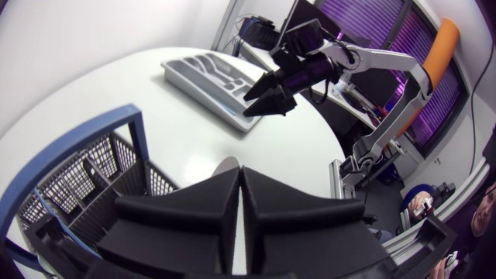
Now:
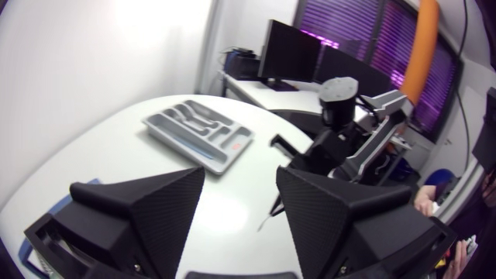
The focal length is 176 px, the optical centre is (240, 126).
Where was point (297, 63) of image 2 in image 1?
hidden
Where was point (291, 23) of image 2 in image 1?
[313, 3]
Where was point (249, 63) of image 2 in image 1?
[268, 33]
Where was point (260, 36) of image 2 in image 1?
[279, 11]
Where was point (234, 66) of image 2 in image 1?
[252, 32]
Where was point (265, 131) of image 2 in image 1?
hidden
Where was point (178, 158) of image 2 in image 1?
[199, 108]
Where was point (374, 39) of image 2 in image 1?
[389, 42]
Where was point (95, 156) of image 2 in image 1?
[103, 96]
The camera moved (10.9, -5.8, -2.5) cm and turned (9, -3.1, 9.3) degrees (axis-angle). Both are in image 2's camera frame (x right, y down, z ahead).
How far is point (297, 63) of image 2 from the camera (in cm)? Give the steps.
In image 1: hidden, so can't triangulate
Depth by eye ≈ 135.9 cm
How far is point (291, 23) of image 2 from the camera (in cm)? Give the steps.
In image 1: (313, 3)
Lens distortion: too large to triangulate
Depth by eye ≈ 181.3 cm
